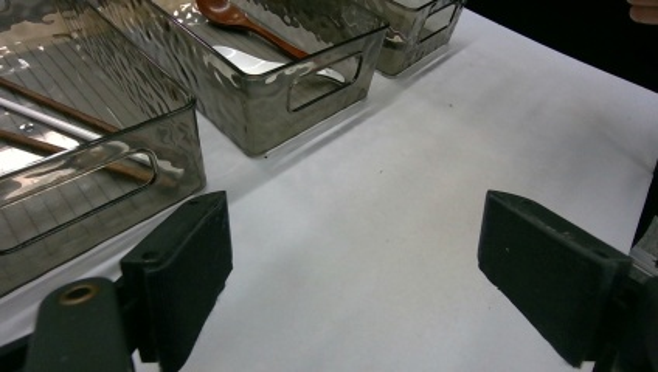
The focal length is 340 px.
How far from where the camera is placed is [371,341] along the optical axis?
196mm

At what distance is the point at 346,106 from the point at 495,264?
0.847 feet

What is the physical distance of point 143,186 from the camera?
20.2cm

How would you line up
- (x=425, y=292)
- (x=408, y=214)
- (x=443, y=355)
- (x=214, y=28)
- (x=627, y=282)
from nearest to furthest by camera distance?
(x=627, y=282) → (x=443, y=355) → (x=425, y=292) → (x=408, y=214) → (x=214, y=28)

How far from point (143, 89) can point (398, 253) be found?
8.72 inches

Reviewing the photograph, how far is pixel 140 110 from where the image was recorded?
282 mm

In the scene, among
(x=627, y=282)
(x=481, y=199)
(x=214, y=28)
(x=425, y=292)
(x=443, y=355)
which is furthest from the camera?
(x=214, y=28)

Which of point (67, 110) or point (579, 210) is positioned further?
point (579, 210)

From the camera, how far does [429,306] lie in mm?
216

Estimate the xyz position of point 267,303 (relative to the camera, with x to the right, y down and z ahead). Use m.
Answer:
(-0.037, 0.070, 0.201)

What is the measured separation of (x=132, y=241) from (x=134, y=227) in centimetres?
1.0

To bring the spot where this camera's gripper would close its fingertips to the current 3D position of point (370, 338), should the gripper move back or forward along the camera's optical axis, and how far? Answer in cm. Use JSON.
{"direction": "forward", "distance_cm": 8.4}

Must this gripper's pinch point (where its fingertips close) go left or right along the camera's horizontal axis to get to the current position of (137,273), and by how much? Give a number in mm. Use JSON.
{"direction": "left", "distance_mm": 45}

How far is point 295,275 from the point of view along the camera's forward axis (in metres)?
0.215

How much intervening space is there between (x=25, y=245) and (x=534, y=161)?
0.388m

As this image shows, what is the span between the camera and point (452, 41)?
0.461 m

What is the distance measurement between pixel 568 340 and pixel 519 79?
1.420ft

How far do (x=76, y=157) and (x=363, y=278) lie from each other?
0.566 feet

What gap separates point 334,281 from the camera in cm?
21.6

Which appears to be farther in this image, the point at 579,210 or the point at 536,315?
the point at 579,210

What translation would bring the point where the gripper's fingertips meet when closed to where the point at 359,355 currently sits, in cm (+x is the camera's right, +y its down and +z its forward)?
(0.8, 8.9, 7.7)

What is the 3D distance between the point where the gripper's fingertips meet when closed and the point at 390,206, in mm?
153

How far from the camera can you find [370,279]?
0.221 m

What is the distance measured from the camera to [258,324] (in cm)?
19.3

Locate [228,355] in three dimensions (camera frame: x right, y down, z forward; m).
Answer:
(-0.054, 0.091, 0.180)

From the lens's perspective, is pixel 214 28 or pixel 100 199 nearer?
pixel 100 199

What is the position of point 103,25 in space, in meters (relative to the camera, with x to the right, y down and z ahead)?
(-0.165, -0.118, 0.244)
